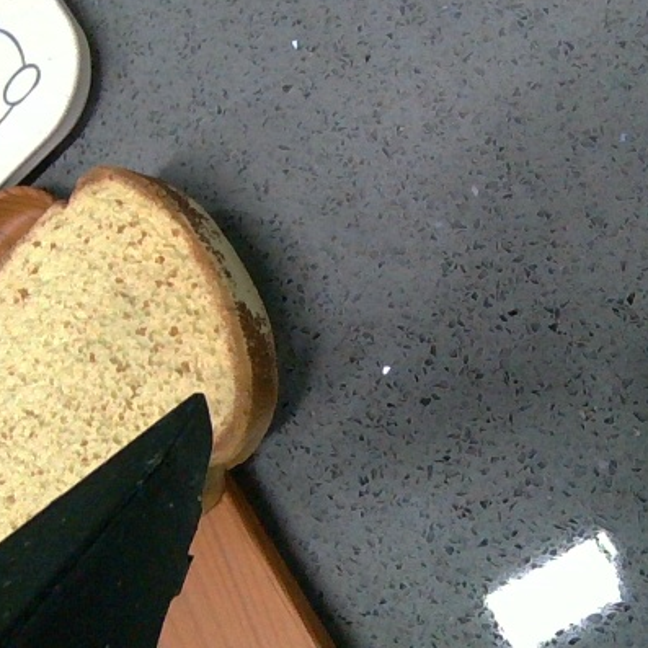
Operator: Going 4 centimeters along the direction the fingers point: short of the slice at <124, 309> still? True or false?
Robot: True.
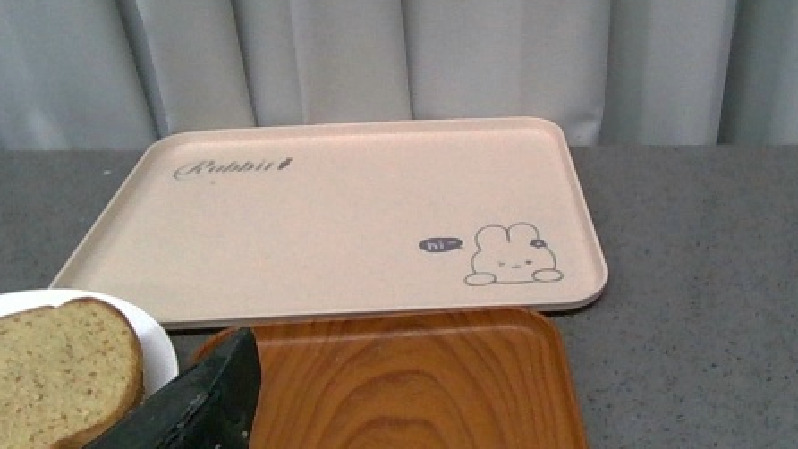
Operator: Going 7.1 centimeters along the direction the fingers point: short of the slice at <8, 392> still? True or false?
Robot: True.
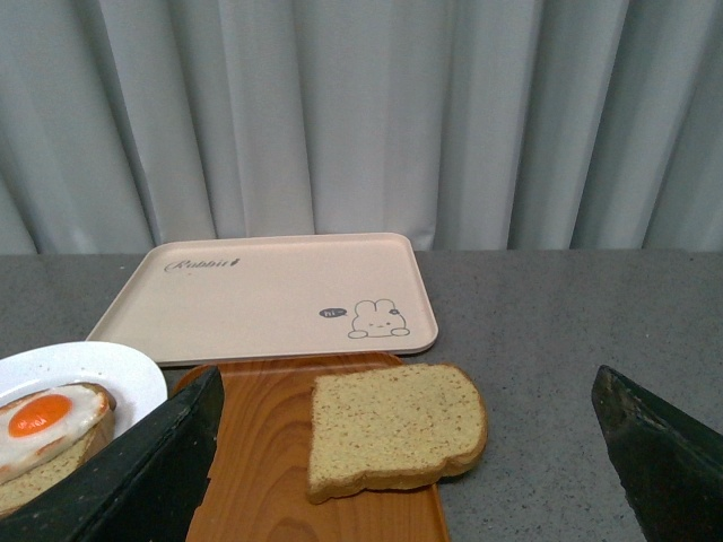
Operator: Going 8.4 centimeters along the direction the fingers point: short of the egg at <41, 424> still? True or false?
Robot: True.
